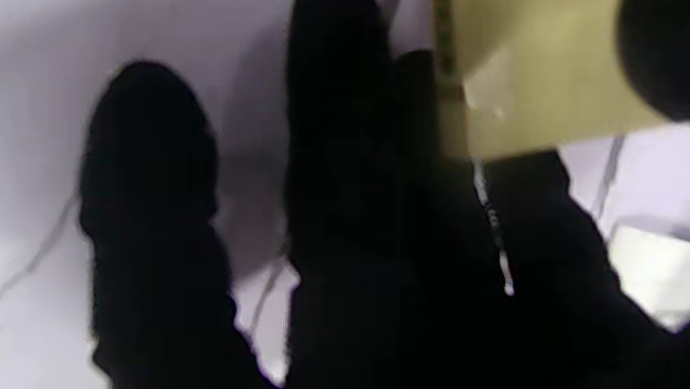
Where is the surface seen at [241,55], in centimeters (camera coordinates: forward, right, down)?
(11.5, -1.9, -2.7)

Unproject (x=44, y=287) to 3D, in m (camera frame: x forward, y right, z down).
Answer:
(0.108, -0.048, 0.014)

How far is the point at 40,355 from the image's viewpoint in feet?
0.363

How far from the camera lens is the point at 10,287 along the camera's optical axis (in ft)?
0.344

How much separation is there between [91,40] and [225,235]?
43mm

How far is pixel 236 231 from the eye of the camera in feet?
0.408

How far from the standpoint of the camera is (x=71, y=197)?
0.106 meters

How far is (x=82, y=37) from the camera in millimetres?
101

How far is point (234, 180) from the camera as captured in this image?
0.121 meters

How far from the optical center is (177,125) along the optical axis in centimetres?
10.3

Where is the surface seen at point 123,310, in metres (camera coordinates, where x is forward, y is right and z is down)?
(0.091, -0.030, 0.016)

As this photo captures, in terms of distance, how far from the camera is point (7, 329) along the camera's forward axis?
0.106 m

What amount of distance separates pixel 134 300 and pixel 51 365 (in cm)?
3.1

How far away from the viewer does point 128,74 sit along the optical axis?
0.341 ft
